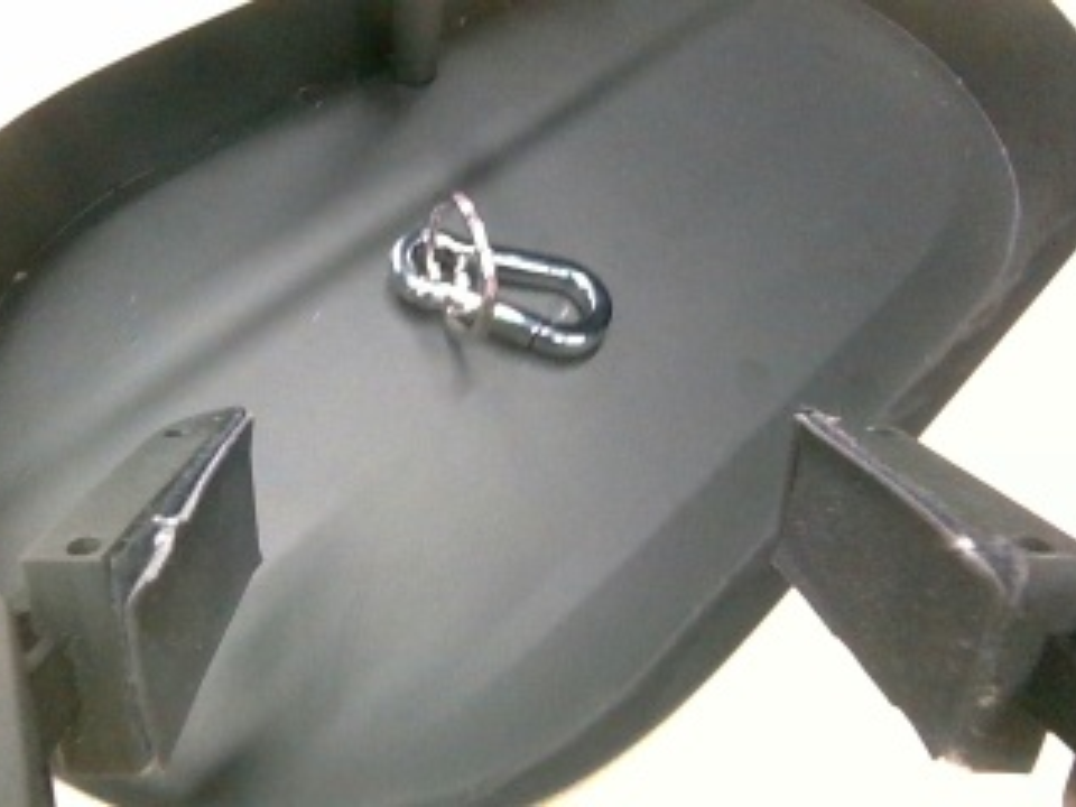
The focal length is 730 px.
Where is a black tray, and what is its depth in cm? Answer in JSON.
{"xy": [822, 173], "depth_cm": 19.6}
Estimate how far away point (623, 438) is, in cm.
15.2
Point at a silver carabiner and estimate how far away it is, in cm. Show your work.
Pixel: (458, 290)
Edge pixels: (408, 234), (597, 344)
Span in pixels = √((597 - 408)² + (344 - 234)²) = 219 px
True span ≈ 5.0 cm
Distance = focal length × true span / span in pixels = 730 × 5.0 / 219 = 16.7 cm
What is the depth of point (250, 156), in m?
0.173
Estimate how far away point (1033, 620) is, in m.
0.062
